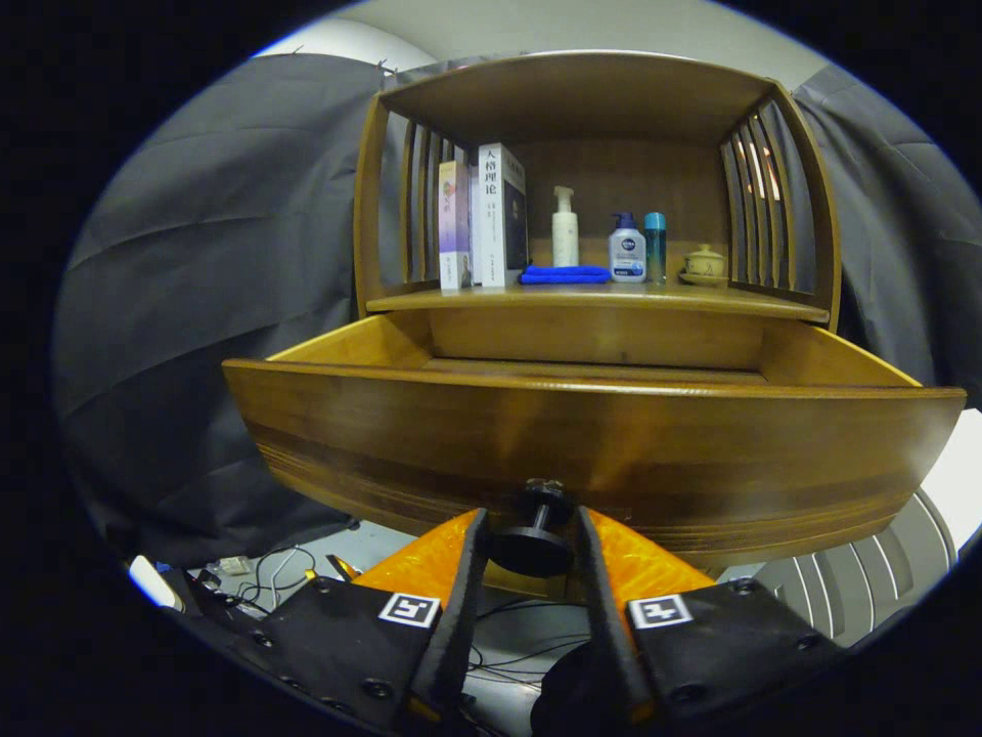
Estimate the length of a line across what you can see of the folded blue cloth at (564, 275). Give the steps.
Real size ≈ 13.8 cm
Opposite edges: (521, 275), (611, 275)
Size in the image = 611 - 521 = 90 px
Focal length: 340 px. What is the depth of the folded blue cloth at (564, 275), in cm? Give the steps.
Depth = focal length × real size / size in the image = 340 × 13.8 / 90 = 52.1 cm
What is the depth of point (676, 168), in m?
0.50
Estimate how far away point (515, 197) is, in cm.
47.7
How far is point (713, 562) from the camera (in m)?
0.16
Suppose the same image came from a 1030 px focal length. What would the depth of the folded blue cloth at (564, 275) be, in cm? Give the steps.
Depth = focal length × real size / size in the image = 1030 × 13.8 / 90 = 157.9 cm
